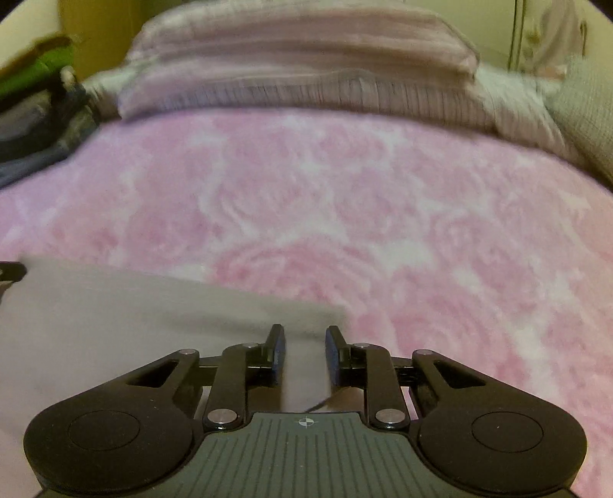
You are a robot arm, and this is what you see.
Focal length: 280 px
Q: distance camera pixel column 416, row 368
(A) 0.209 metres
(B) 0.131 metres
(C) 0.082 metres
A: (C)
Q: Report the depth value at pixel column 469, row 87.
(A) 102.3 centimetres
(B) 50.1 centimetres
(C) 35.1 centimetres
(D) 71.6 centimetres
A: (C)
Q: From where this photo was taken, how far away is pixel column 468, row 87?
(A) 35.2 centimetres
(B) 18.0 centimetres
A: (A)
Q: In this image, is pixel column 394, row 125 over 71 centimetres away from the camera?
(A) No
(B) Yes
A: (A)
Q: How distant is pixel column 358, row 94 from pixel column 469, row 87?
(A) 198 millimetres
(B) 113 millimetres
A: (A)
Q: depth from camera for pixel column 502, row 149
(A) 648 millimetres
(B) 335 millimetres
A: (B)
